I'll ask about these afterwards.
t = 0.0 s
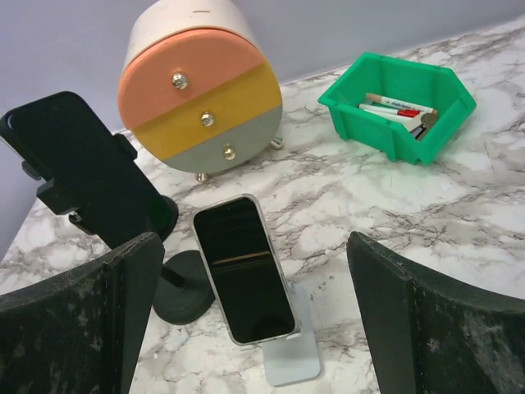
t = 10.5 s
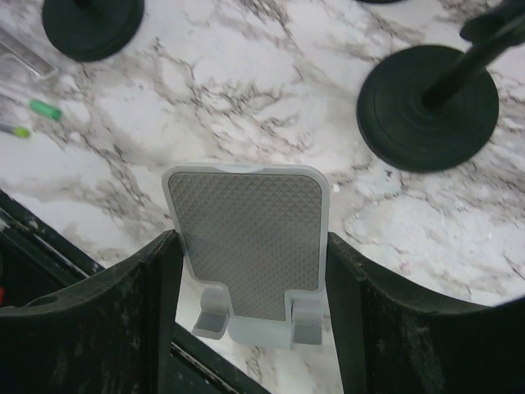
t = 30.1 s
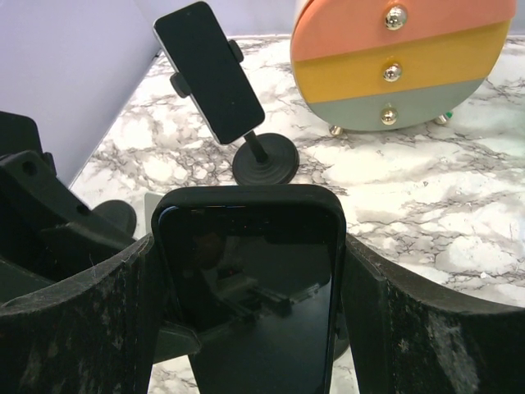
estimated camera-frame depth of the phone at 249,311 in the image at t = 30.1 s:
0.142 m
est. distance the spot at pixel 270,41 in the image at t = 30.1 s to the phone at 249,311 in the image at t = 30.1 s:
0.669 m
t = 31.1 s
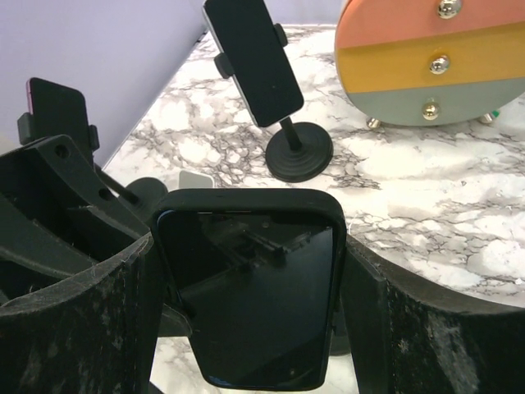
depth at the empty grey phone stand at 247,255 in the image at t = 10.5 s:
0.140 m
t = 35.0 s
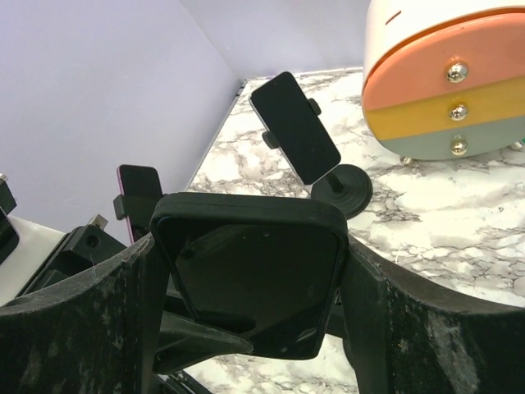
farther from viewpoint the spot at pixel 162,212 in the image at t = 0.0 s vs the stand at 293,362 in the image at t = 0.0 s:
The stand at 293,362 in the image at t = 0.0 s
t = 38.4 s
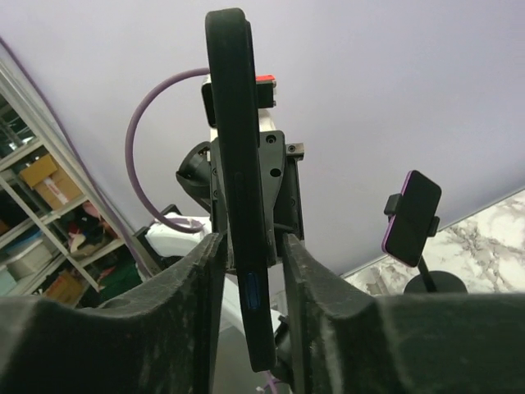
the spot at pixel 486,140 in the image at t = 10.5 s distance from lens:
0.256 m
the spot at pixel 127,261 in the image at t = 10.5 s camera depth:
0.107 m
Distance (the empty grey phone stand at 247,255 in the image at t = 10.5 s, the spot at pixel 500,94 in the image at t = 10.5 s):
0.272 m
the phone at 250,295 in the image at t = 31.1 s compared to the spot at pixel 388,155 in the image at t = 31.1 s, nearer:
The phone at 250,295 in the image at t = 31.1 s
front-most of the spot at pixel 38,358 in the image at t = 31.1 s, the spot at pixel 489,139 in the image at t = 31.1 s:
The spot at pixel 38,358 in the image at t = 31.1 s
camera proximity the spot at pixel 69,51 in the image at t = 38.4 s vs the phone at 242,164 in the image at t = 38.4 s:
The phone at 242,164 in the image at t = 38.4 s
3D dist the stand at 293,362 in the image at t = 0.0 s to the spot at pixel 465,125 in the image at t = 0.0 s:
0.406 m
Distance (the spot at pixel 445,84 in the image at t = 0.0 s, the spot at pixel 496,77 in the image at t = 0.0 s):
0.121 m
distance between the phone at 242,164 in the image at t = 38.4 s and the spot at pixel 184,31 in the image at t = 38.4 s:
0.664 m
